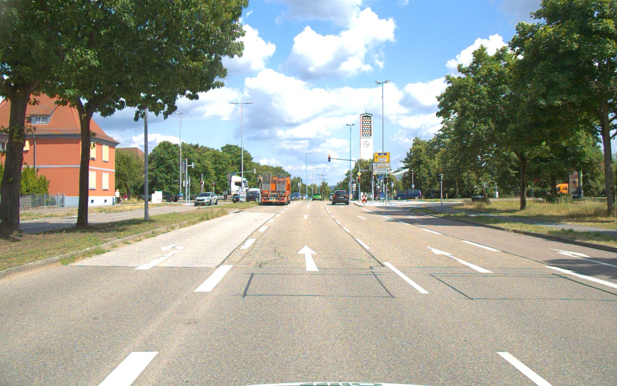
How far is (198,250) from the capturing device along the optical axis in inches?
533

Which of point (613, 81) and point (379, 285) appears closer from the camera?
point (379, 285)

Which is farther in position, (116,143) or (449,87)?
(116,143)

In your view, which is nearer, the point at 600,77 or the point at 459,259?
the point at 459,259

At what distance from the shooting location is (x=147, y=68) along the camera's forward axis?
16247 millimetres

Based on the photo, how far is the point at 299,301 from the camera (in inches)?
284

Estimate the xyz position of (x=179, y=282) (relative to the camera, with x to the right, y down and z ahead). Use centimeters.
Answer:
(-227, 149, 875)

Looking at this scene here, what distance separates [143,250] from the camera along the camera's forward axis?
13.5 m

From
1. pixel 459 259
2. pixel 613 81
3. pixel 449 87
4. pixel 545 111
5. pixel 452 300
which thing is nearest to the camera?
pixel 452 300

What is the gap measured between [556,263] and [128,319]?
9.73 metres

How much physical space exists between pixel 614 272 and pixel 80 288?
10.2m

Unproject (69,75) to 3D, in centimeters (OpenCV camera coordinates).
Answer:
(-655, -293, 1392)

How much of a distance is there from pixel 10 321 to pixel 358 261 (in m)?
7.30

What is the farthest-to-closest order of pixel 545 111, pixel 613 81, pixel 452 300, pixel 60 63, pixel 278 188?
pixel 278 188 → pixel 545 111 → pixel 613 81 → pixel 60 63 → pixel 452 300

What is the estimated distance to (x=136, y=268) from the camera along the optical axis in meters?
10.3

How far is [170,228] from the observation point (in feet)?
64.2

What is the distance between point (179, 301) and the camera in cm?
717

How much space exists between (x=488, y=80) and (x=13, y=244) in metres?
33.3

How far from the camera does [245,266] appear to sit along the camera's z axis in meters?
10.8

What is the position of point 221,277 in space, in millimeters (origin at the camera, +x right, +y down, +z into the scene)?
(-1662, 1504, 9380)

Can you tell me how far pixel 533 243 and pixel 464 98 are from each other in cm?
1842

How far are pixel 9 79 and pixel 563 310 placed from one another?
542 inches

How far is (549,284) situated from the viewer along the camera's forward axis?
9.05 meters
